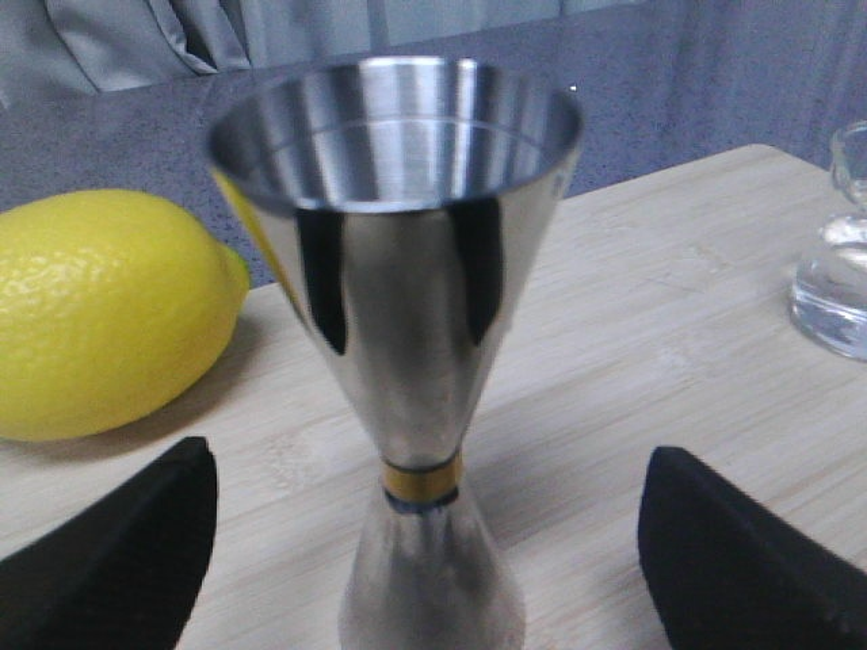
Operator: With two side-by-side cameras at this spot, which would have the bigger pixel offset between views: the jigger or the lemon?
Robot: the jigger
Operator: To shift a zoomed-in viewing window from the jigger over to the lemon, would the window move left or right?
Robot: left
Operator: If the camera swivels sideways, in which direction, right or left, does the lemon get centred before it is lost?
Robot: left
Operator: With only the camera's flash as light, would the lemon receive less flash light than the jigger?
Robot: yes
